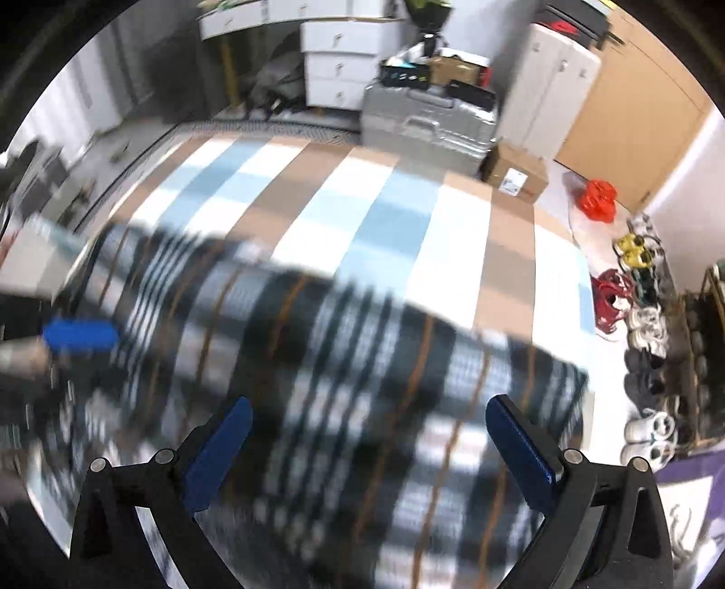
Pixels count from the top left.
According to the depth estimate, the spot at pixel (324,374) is 17.3 centimeters from the camera.
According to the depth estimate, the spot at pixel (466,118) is 67.4 centimeters from the camera.
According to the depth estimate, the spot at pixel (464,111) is 65.7 centimeters from the camera.
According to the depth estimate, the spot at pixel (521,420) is 8.3 centimeters from the camera.
